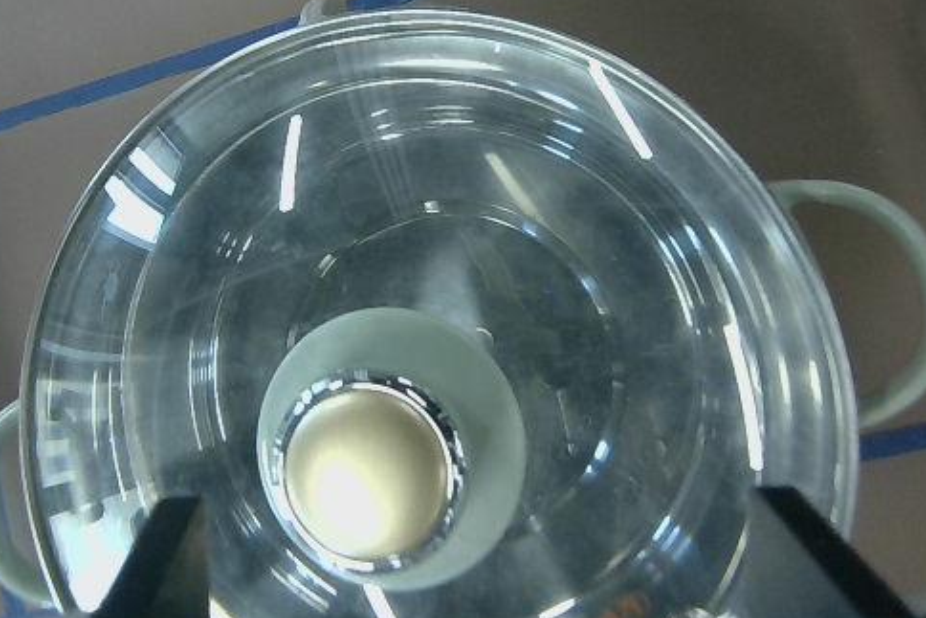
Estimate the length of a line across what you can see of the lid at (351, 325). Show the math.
Physical span: about 24.3 cm
Edges: (35, 325), (835, 325)
Apparent span = 835 - 35 = 800 px
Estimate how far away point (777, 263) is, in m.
0.250
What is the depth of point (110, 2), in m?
0.437
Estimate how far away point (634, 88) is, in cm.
25.6
